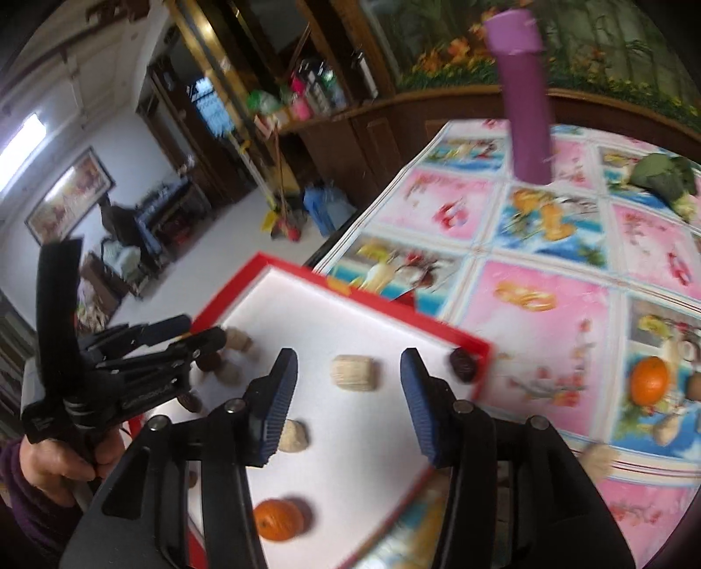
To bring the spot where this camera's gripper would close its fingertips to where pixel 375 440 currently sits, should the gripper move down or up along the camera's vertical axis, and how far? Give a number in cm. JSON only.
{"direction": "down", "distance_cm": 6.3}

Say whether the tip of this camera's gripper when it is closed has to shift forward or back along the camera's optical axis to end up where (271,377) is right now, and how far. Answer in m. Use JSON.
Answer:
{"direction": "back", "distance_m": 0.033}

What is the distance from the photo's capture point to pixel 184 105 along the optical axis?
2.364 meters

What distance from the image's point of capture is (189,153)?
3.213 metres

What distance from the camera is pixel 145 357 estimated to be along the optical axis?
0.130 m

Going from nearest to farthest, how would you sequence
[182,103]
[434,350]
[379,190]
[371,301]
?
[434,350]
[371,301]
[379,190]
[182,103]

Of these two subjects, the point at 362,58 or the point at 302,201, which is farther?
the point at 302,201

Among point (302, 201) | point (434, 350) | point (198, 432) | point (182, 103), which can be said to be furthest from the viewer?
point (182, 103)

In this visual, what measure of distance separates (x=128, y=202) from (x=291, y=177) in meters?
3.594

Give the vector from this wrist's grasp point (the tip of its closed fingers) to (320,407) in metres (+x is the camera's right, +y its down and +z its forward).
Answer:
(-0.021, 0.051, 0.055)

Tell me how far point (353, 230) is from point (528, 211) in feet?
0.687

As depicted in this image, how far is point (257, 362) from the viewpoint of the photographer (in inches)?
9.09

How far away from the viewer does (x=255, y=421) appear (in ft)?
0.237

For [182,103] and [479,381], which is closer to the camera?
[479,381]

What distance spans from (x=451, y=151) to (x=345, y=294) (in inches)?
12.89

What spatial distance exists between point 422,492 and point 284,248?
196.9cm

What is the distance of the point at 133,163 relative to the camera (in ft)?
10.350

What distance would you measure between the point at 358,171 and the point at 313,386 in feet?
4.780

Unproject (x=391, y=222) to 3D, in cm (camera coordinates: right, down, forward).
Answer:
(5.2, -7.8, 30.7)

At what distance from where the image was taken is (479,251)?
23.7 cm

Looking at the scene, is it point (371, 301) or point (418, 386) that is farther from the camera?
point (371, 301)

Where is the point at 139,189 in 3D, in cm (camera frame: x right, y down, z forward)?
(-358.1, -170.6, 338.3)

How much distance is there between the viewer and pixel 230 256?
2311 mm

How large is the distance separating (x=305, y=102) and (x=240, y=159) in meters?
2.505

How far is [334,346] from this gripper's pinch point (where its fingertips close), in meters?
0.089

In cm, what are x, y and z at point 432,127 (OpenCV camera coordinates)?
(41.6, -78.9, 110.3)

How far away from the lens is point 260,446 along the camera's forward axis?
0.066 metres
